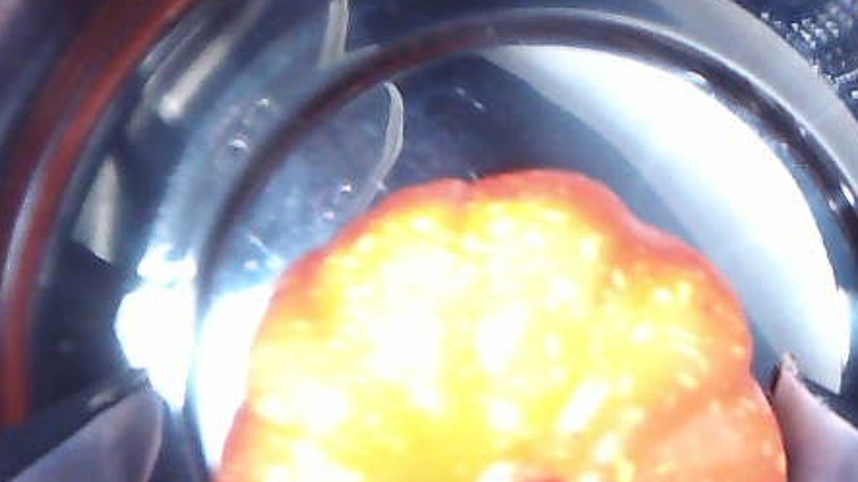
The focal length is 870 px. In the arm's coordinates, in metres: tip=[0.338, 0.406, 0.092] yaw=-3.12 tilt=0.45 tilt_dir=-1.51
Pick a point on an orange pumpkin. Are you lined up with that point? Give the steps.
Orange pumpkin: at (490, 341)
Going straight down, the gripper lands at: (466, 388)
Gap right in the image ≈ 0.003 m
Gap up in the image ≈ 0.010 m
Image right, in the arm's axes = (cos(yaw), sin(yaw)) = (cos(-3.12), sin(-3.12)) = (-1.000, -0.022)
Image up, in the arm's axes = (-sin(yaw), cos(yaw)) = (0.022, -1.000)
Move = gap right × image right + gap up × image up = 0.003 × (-1.000, -0.022) + 0.010 × (0.022, -1.000) = (-0.003, -0.010) m
Goal = tip + move = (0.338, 0.406) + (-0.003, -0.010) = (0.335, 0.396) m
Length of the move = √((-0.003)² + (-0.010)²) = 0.010 m
Lined up (within 0.02 m)? 0.010 < 0.02, so yes
